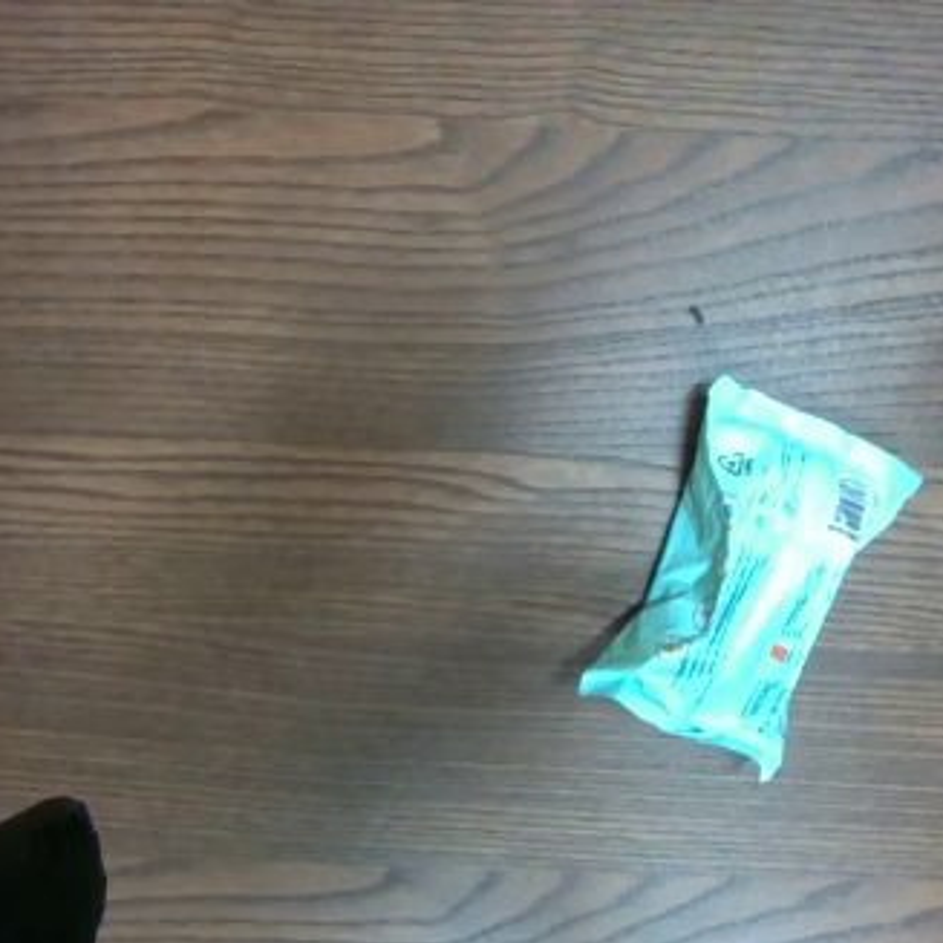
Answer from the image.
How far is the barcode at column 852, row 491 displaced sideways from the gripper fingers, in centimetres? Tell me briefly.
Answer: About 9.6cm to the right, I think.
How far does the hand have to reach forward to get level with the barcode at column 852, row 491, in centimetres? Tell me briefly.
Answer: Still 23.0cm.
